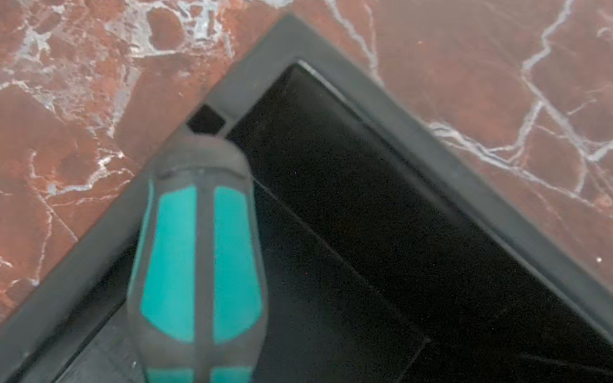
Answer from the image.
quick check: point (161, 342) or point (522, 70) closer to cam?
point (161, 342)
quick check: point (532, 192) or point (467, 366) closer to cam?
point (467, 366)
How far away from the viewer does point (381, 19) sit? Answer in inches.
roughly 8.1 in
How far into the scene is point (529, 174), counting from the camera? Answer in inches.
roughly 8.3 in
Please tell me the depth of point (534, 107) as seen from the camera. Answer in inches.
roughly 8.7 in
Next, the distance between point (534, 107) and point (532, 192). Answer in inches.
roughly 1.4 in
